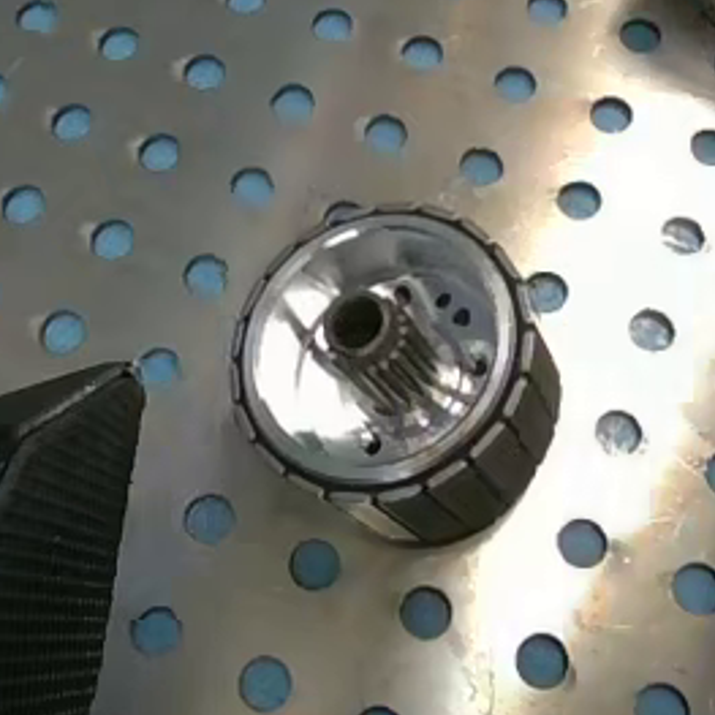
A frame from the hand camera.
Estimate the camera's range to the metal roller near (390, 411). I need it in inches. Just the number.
5.7
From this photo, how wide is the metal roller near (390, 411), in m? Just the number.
0.047
